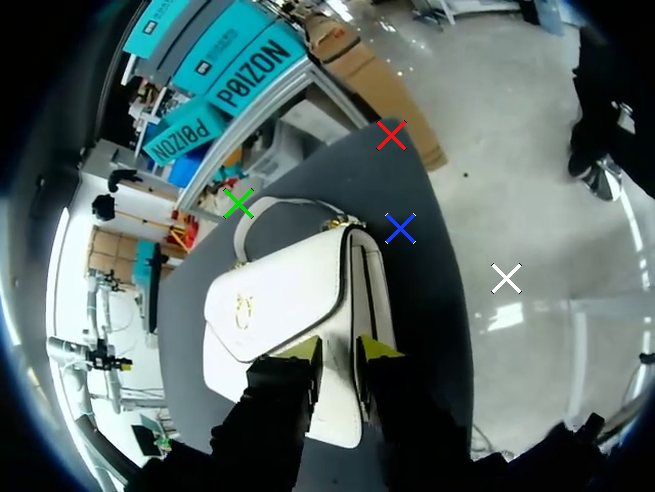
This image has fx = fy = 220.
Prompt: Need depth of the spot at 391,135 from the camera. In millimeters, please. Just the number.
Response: 184

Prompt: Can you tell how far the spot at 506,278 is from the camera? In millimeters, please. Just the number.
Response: 640

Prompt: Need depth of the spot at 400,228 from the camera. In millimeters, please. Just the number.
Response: 162

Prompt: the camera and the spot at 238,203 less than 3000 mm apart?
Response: Yes

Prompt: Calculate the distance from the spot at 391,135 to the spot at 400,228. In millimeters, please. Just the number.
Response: 98

